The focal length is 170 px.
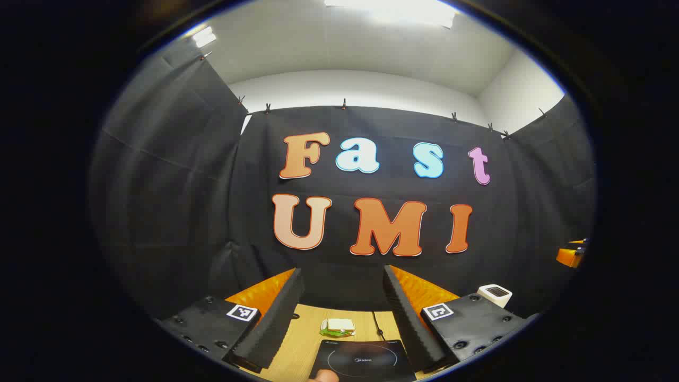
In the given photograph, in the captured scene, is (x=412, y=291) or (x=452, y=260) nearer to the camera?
(x=412, y=291)

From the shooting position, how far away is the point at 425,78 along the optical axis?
6.285ft

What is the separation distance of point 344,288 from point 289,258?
0.341 metres

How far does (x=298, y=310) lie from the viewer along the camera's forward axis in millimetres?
635

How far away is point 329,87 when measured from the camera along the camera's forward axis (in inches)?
86.48

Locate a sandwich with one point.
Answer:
(338, 327)

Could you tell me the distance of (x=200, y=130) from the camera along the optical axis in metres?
0.590

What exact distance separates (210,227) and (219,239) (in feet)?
0.282

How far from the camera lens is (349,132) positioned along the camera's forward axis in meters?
0.935

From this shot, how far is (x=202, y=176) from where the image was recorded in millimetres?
625

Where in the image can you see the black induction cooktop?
(365, 361)

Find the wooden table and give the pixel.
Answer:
(305, 345)

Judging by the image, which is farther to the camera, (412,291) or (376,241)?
(376,241)

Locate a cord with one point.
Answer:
(379, 330)

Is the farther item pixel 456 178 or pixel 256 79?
pixel 256 79

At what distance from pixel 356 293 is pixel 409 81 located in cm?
313.9

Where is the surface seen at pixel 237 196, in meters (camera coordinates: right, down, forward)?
(-0.570, 0.019, 0.846)

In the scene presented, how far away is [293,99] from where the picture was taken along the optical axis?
2266mm

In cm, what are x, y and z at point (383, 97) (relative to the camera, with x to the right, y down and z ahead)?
(66.2, -156.5, 203.2)

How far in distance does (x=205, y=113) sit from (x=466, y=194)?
4.851 feet

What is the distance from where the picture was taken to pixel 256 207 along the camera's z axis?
901 mm
